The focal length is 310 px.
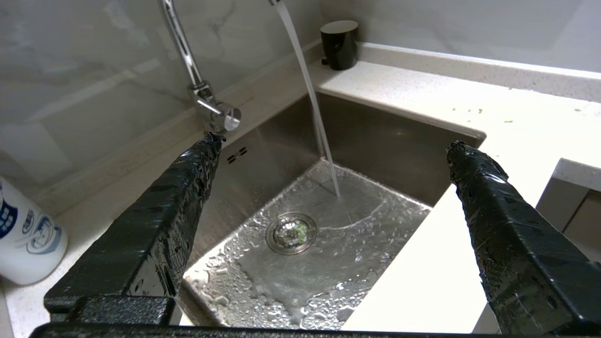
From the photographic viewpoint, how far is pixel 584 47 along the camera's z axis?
1.616 feet

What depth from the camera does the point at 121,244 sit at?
7.8 centimetres

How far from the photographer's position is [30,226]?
0.385 m

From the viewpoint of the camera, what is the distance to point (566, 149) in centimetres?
44.3

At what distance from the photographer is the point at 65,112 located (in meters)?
0.489

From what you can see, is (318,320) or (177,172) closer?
(177,172)

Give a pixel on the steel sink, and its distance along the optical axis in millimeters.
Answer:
(375, 136), 663 millimeters

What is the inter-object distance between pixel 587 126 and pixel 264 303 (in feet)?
1.962

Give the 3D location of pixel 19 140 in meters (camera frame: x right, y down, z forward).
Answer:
(-0.430, -0.052, 0.459)

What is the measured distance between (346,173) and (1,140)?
0.639 m

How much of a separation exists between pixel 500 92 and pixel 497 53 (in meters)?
0.075

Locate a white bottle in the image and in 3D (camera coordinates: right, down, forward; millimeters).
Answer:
(26,239), at (-344, 81, 378)

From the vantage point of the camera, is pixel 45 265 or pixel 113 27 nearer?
pixel 45 265

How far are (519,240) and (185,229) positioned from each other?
9.8 cm

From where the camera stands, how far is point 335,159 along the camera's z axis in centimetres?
79.7

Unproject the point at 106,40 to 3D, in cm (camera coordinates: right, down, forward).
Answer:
(-32.2, -22.0, 49.7)

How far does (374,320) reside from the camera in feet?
1.020

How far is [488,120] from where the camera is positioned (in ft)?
1.695

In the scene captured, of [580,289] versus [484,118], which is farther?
[484,118]
